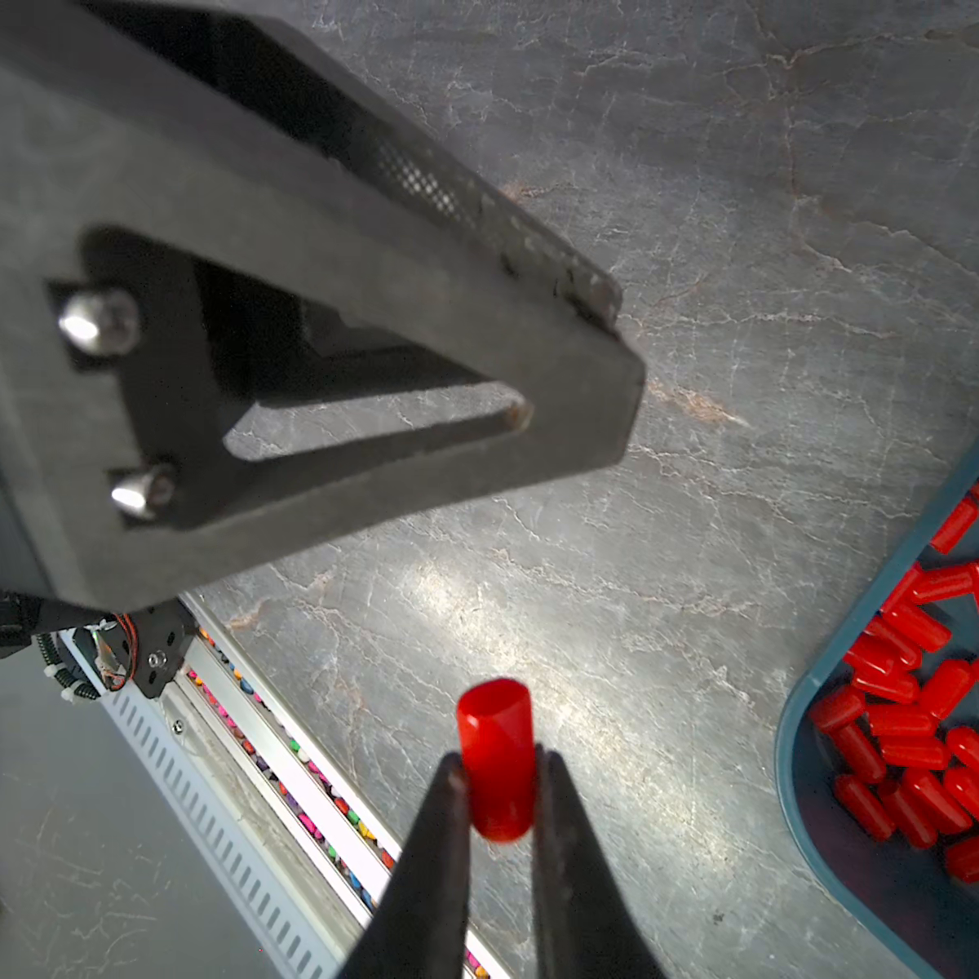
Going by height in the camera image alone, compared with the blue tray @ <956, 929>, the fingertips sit higher.
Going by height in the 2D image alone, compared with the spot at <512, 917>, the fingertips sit higher.
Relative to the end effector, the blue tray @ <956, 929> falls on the right.
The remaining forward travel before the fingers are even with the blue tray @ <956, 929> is 0.050 m.
